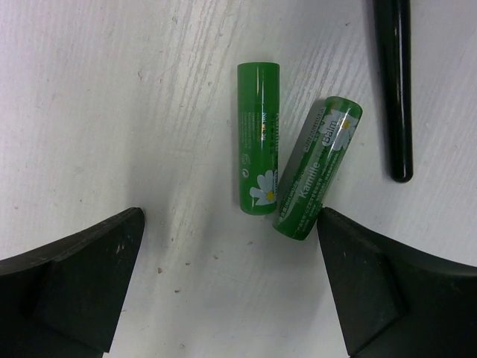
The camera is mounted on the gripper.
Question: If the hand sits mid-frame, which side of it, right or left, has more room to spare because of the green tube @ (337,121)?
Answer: left

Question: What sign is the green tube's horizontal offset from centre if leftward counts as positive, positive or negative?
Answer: negative

